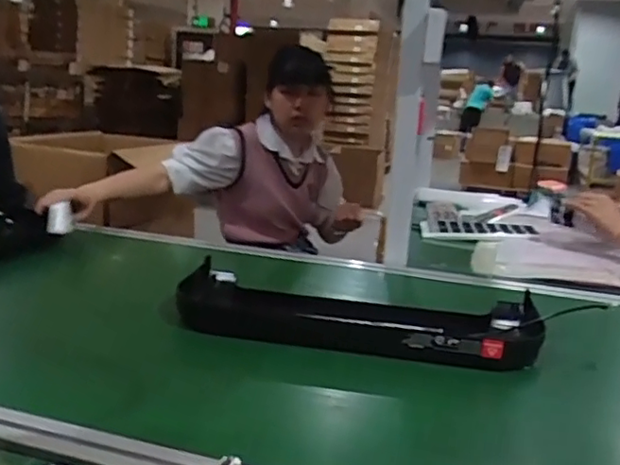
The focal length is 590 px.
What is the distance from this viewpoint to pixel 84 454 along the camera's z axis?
0.509 metres

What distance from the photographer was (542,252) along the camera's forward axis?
3.933 feet

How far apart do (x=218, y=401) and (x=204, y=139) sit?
3.085 feet

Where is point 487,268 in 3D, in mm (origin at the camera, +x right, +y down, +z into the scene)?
(337, 69, 1124)

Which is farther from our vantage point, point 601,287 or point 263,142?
point 263,142

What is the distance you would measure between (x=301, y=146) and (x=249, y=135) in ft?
0.471

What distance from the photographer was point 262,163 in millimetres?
1543

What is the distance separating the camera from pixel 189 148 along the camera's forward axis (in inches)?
57.66

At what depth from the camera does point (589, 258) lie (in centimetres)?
117.7

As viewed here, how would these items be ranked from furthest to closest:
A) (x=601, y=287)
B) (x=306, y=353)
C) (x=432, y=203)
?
(x=432, y=203) > (x=601, y=287) > (x=306, y=353)

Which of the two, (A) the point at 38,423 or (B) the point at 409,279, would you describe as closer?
(A) the point at 38,423

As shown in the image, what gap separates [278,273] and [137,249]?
0.283 m

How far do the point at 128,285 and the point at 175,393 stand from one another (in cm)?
46.0

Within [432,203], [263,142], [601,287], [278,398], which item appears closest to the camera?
[278,398]

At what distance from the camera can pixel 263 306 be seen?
81.9 centimetres

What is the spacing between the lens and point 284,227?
1.600 metres

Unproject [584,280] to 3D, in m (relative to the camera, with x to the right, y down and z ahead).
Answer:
(0.492, 0.086, 1.061)

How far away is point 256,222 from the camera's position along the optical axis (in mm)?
1568

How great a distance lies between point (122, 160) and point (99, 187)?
34.09 inches

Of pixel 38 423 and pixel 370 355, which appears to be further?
pixel 370 355

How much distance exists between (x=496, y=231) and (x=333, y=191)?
550 mm

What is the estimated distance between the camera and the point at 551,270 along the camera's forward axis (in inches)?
42.78

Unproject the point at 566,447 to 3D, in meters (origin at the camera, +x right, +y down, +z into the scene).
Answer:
(0.297, 0.249, 0.684)
